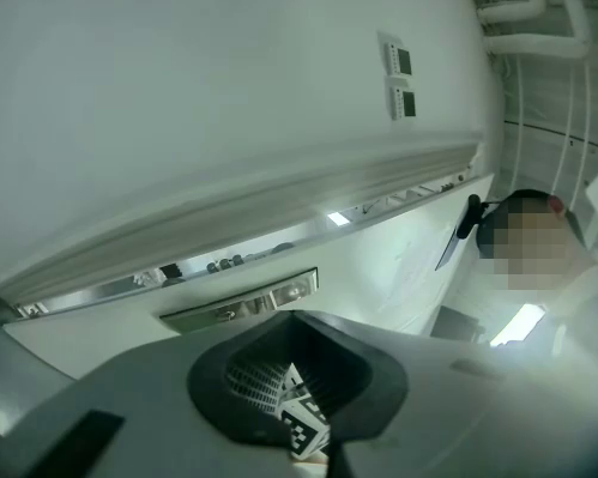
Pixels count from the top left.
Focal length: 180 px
- Is it pixel (367,342) or pixel (163,144) that's farther from the camera?
- Pixel (163,144).
- Need to know if pixel (139,241) is further from the camera than pixel (398,171).
- No.
- Could you check if pixel (245,218) is closer to the camera than 9 inches?
- No.
- Judge whether pixel (241,288) lies more than 29 inches away from the camera.
- No.
- How far do you reckon pixel (241,288) is from pixel (139,241)?
- 8.1 inches.
